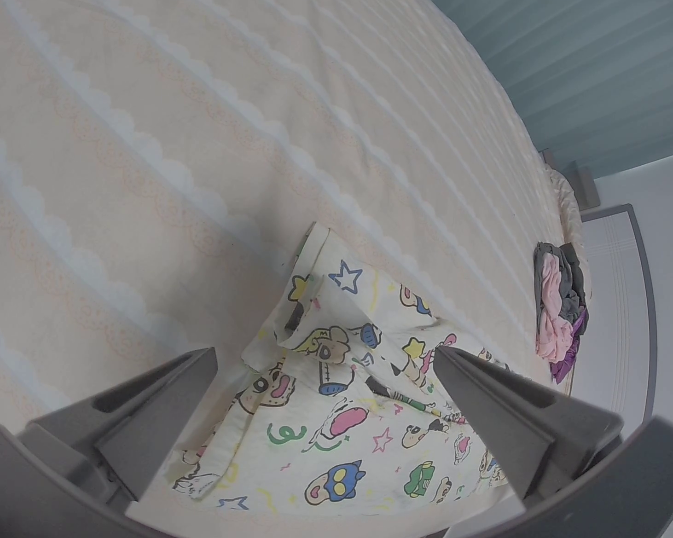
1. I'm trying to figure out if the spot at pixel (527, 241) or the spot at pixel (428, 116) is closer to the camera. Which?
spot at pixel (428, 116)
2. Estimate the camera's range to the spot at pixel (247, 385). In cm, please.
13.8
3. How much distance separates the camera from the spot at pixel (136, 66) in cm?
10.1
